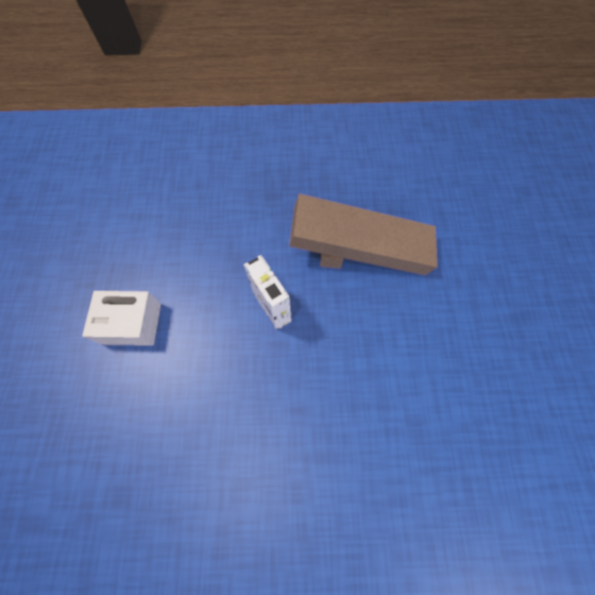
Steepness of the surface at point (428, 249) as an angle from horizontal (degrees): 14°
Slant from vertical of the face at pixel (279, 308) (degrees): 1°
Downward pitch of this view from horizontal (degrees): 69°
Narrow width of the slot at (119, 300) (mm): 12mm
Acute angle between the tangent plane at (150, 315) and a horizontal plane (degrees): 90°
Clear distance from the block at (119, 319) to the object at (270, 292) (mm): 132mm
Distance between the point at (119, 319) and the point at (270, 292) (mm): 201mm
